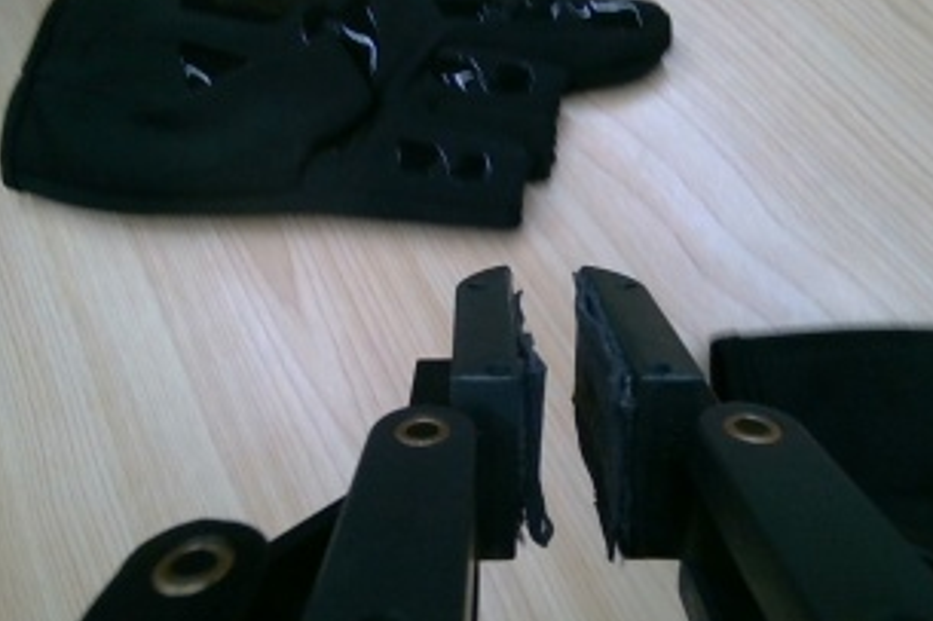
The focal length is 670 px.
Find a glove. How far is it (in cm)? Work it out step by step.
Pixel: (347, 96)
Endpoints: (13, 97), (558, 97)
Apparent size = 558 − 13 = 545 px
Real size ≈ 18.3 cm
Depth = focal length × real size / apparent size = 670 × 18.3 / 545 = 22.5 cm
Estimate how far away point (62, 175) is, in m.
0.217
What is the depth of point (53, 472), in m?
0.196
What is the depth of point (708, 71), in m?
0.214
